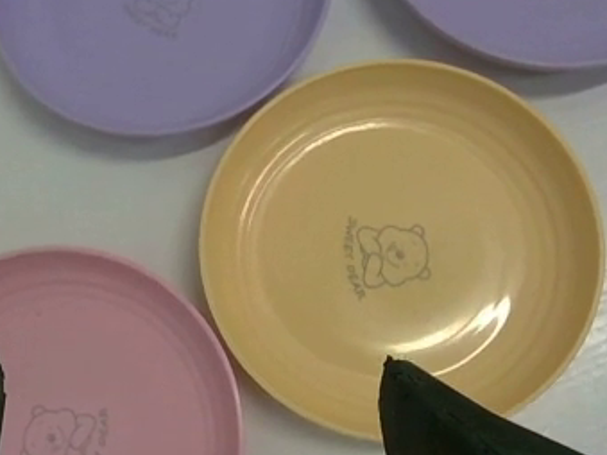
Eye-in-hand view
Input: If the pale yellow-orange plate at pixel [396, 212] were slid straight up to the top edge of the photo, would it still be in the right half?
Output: Yes.
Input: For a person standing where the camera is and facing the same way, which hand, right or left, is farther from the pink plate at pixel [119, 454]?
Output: Right.
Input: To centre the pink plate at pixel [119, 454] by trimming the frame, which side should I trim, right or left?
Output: Right.
